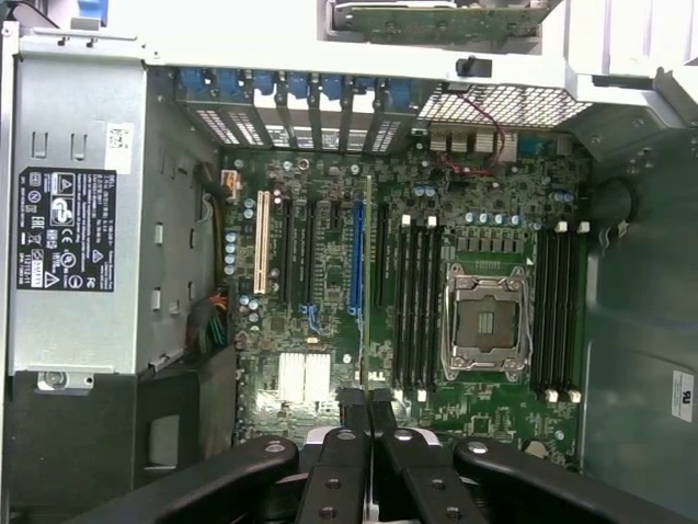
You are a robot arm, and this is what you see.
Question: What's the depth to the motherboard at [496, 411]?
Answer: Approximately 383mm.

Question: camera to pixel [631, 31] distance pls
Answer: Depth: 410mm.

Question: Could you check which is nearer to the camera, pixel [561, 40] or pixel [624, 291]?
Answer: Pixel [624, 291] is nearer.

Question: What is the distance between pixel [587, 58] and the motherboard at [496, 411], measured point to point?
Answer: I get 341mm.

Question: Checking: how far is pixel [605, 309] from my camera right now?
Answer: Its depth is about 364mm.

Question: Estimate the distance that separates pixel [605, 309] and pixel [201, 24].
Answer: About 436mm apart.

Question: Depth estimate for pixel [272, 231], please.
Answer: It's 373mm away.

